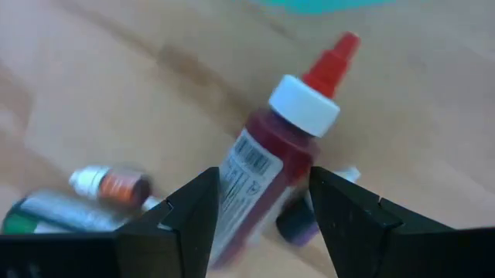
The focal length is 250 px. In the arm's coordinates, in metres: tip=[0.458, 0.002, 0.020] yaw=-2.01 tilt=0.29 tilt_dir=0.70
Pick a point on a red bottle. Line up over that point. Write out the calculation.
Red bottle: pixel (266, 167)
Where the gripper would land: (271, 181)
Gap right in the image: about 0.002 m
Gap up in the image: about 0.014 m
Image right, in the arm's axes = (cos(yaw), sin(yaw)) = (cos(-2.01), sin(-2.01)) = (-0.425, -0.905)
Image up, in the arm's axes = (-sin(yaw), cos(yaw)) = (0.905, -0.425)
Move = gap right * image right + gap up * image up = 0.002 * (-0.425, -0.905) + 0.014 * (0.905, -0.425) = (0.012, -0.008) m
Target = tip + move = (0.458, 0.002) + (0.012, -0.008) = (0.470, -0.006) m
Distance to move = sqrt(0.012^2 + (-0.008)^2) = 0.014 m
Lined up already (within 0.02 m)? 0.014 < 0.02, so yes
